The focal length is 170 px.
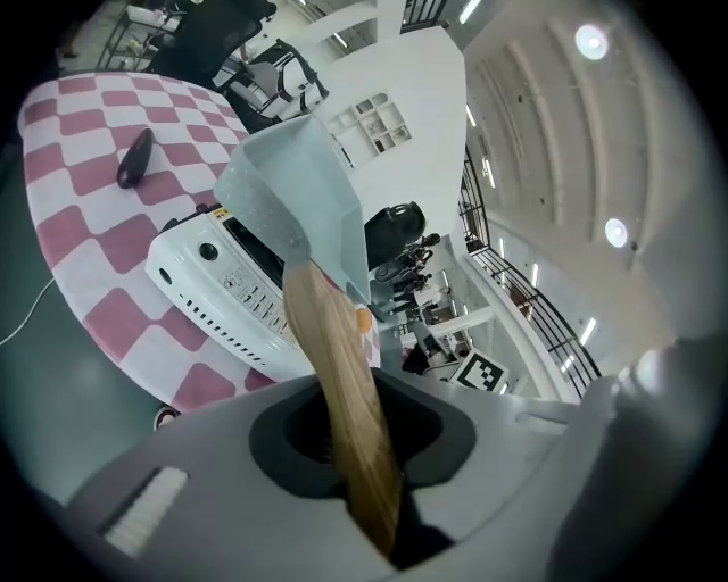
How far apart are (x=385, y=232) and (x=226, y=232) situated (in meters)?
0.88

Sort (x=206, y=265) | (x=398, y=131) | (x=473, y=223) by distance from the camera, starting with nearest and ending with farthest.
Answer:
(x=206, y=265) → (x=398, y=131) → (x=473, y=223)

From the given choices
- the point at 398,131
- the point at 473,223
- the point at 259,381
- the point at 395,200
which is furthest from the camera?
the point at 473,223

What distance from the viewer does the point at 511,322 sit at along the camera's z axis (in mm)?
2967

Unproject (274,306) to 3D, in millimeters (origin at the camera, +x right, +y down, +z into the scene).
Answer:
(-116, 24, 221)

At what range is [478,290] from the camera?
420.1cm

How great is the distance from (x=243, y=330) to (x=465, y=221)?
6425mm

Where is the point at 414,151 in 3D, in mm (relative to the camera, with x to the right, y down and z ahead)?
(983, -2449, 2502)

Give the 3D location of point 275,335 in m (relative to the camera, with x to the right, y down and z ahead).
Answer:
(-0.108, 0.061, 0.206)

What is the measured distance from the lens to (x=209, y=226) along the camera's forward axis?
0.17m

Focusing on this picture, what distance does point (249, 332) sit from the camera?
184mm

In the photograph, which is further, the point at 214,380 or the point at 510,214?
the point at 510,214

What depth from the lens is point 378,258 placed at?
0.87 meters

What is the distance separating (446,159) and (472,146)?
18.554 feet

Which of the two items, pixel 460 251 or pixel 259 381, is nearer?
pixel 259 381

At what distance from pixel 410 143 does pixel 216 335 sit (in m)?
3.60

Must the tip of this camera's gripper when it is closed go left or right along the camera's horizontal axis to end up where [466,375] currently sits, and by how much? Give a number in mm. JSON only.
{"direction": "right", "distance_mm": 152}

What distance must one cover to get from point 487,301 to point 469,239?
2.61 metres

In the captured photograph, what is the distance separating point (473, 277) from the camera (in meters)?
4.42

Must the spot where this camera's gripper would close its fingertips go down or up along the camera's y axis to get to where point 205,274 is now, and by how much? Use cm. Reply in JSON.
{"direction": "up", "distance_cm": 6.9}

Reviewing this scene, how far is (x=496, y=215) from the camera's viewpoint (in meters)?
6.21

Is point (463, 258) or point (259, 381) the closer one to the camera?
point (259, 381)

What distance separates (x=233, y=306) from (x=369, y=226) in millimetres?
1113

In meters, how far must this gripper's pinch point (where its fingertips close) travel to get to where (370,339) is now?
0.61

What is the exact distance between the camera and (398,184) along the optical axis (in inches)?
113.60

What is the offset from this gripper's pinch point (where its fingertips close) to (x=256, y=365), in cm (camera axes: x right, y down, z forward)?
(-15.8, 5.9, 10.6)

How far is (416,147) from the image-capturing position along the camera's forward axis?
96.34 inches
